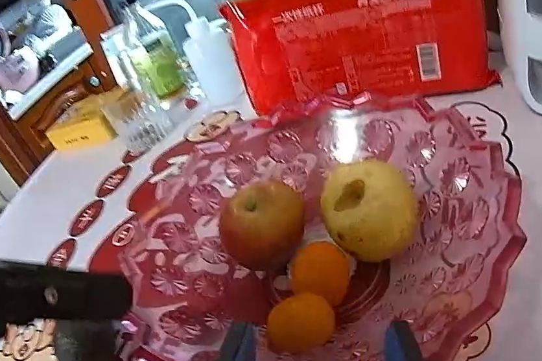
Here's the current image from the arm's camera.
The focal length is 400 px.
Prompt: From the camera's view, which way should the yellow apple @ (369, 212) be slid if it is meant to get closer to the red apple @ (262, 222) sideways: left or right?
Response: left

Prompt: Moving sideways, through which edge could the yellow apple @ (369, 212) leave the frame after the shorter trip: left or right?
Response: right

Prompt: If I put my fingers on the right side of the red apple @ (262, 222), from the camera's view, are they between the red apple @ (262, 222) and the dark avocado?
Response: no

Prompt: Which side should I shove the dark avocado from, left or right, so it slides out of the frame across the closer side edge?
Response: right

